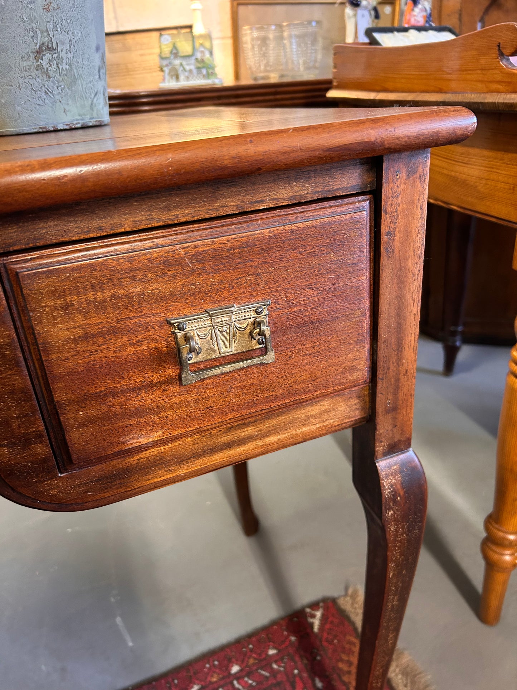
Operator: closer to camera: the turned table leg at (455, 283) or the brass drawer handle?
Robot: Going with the brass drawer handle.
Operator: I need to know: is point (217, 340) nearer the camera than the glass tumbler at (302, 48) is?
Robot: yes
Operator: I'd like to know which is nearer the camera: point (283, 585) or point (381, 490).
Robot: Point (381, 490) is closer to the camera.
